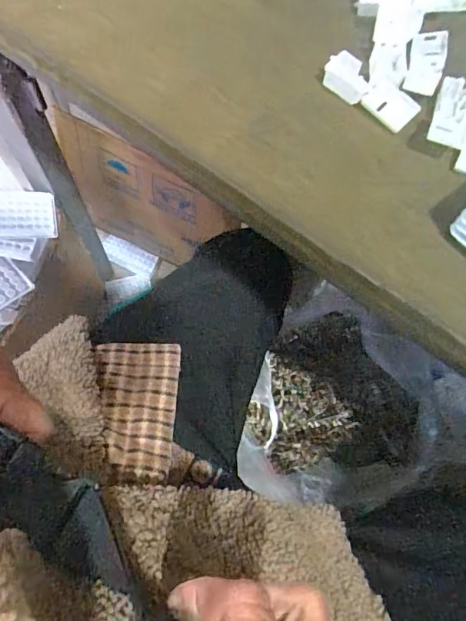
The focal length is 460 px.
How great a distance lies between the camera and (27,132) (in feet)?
2.060

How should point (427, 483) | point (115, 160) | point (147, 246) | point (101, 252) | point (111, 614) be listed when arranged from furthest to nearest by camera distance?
point (147, 246)
point (101, 252)
point (115, 160)
point (427, 483)
point (111, 614)

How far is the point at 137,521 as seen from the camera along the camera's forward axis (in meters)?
0.244

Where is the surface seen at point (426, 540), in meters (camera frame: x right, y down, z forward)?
(0.275, 0.327, 0.659)

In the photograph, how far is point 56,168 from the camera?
2.304 feet

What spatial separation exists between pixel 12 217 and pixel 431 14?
59.7 centimetres

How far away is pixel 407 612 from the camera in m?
0.604

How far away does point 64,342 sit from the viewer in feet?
1.188

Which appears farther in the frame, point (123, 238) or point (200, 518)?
point (123, 238)

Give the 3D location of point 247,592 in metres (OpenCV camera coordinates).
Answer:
(0.006, 0.108, 0.178)

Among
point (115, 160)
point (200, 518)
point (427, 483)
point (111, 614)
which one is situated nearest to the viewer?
point (111, 614)

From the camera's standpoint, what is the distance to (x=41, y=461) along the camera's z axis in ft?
0.716

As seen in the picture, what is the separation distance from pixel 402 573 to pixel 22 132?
2.613ft

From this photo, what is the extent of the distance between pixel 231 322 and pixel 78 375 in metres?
0.162

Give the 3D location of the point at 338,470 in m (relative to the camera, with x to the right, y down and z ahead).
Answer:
(0.165, 0.250, 0.724)

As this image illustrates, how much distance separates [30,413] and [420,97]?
0.883 ft

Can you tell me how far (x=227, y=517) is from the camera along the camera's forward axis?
0.941 ft

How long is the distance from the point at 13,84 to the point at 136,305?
13.11 inches

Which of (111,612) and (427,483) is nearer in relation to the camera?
(111,612)

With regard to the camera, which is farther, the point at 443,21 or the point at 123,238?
the point at 123,238

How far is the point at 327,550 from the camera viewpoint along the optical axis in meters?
0.314

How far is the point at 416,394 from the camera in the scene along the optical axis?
0.722 meters

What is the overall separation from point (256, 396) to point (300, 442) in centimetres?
12.6
